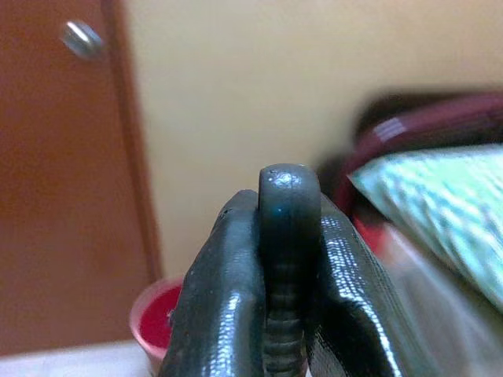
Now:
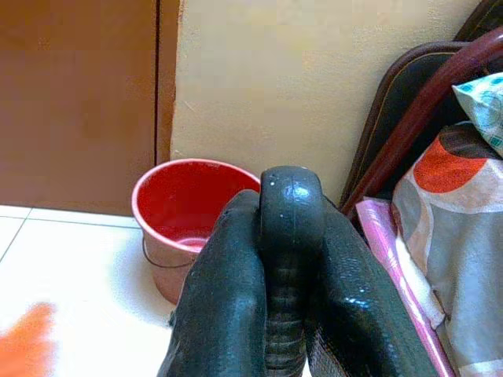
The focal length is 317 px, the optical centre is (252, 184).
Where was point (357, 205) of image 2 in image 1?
hidden
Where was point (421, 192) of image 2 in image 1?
hidden
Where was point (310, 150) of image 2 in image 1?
hidden
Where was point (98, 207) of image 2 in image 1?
[108, 340]
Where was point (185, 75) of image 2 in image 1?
[162, 217]
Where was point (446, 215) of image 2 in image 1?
hidden
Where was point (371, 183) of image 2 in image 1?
hidden
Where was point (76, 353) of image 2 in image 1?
out of view
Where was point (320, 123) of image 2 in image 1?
hidden
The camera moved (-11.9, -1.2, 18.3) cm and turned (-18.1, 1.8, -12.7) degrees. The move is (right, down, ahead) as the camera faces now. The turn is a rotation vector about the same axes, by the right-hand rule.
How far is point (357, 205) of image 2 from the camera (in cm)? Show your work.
Match in image 1: hidden, so can't triangulate
Depth ≈ 70.5 cm
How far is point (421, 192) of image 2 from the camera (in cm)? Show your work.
Match in image 1: hidden, so can't triangulate
Depth ≈ 58.8 cm
